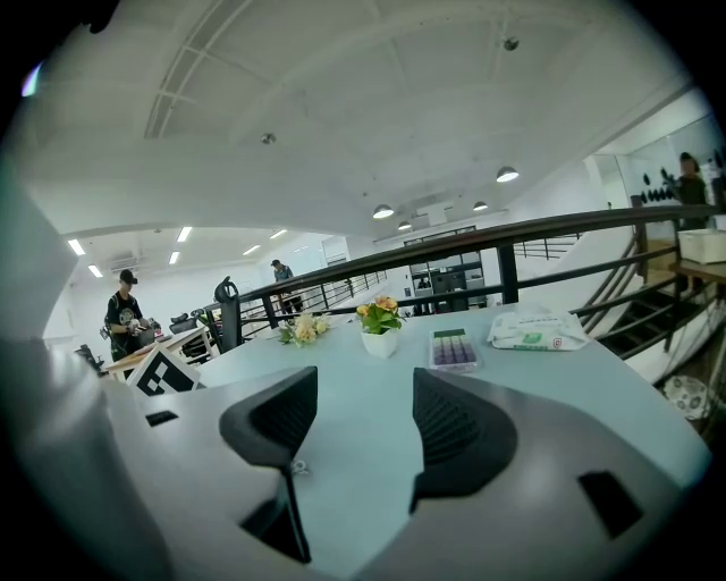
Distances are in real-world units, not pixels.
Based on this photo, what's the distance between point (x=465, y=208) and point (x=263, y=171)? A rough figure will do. 581 cm
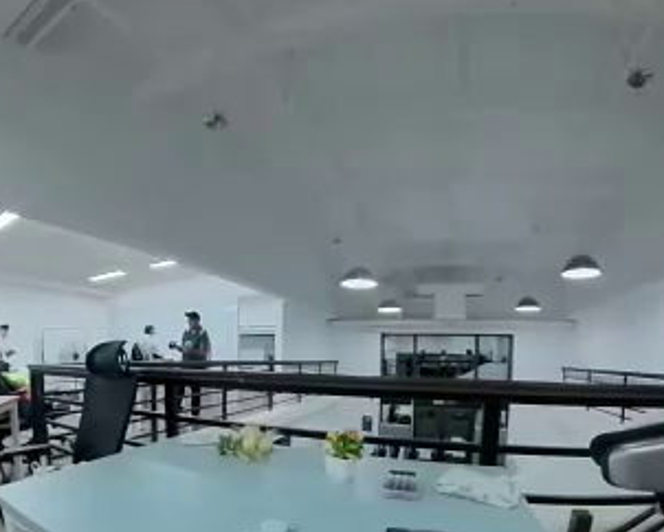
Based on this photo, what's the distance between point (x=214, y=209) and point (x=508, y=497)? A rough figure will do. 383 cm
